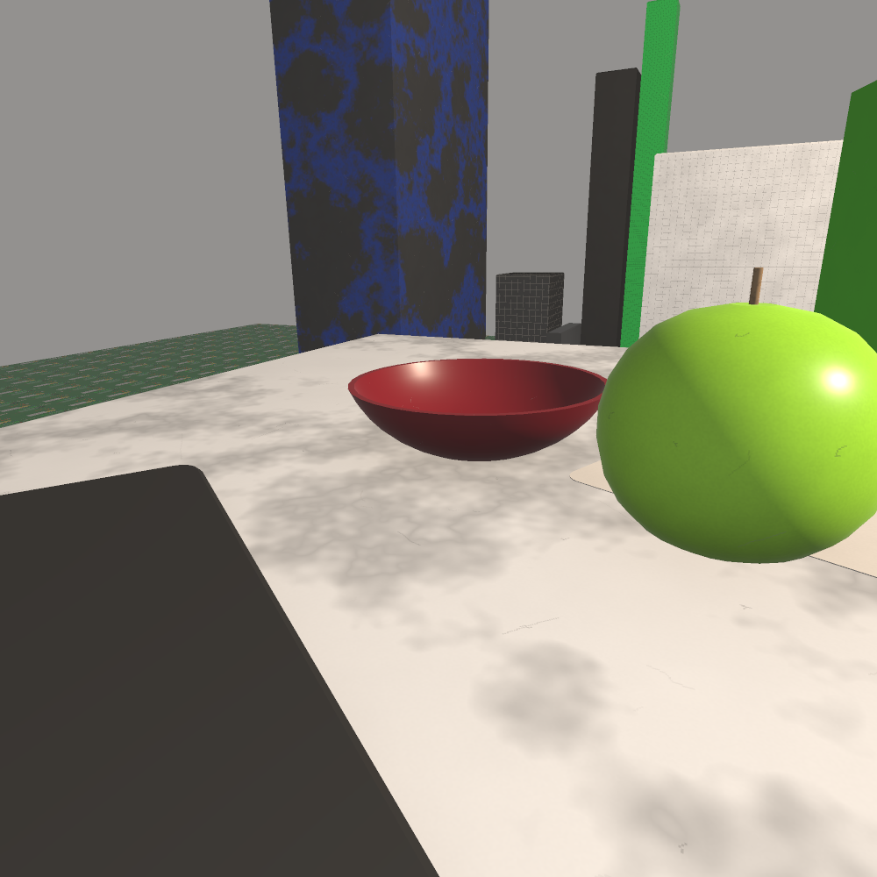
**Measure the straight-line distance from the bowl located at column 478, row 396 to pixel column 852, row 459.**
That's roughly 0.214 m.

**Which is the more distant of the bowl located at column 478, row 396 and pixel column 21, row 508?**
The bowl located at column 478, row 396, it's more distant.

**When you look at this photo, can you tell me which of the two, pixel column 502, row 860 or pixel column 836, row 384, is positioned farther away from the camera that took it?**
Pixel column 836, row 384 is the more distant one.

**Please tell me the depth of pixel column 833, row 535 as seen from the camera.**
Maybe 0.158 m.

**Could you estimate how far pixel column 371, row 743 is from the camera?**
That's 0.120 m.

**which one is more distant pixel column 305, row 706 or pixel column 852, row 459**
Pixel column 852, row 459 is deeper.

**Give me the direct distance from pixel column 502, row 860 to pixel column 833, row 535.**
Estimated: 0.119 m.

